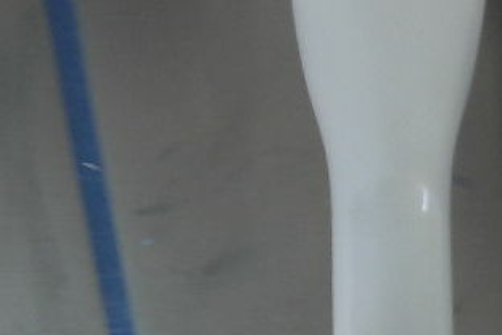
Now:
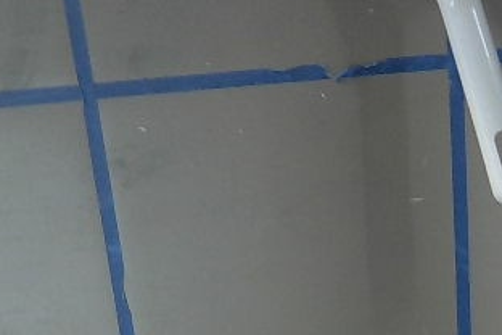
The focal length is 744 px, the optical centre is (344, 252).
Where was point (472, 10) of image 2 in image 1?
out of view
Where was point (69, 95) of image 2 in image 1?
out of view
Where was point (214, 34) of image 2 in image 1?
out of view
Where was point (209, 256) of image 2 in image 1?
out of view
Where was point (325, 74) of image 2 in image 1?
out of view
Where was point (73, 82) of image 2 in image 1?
out of view
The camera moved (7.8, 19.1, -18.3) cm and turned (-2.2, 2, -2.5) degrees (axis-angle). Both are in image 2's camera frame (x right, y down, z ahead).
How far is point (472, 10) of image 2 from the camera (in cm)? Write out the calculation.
Match in image 1: out of view, so can't triangulate
Estimated depth ≈ 42.0 cm
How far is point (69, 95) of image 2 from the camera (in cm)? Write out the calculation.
Match in image 1: out of view, so can't triangulate
Estimated depth ≈ 47.7 cm
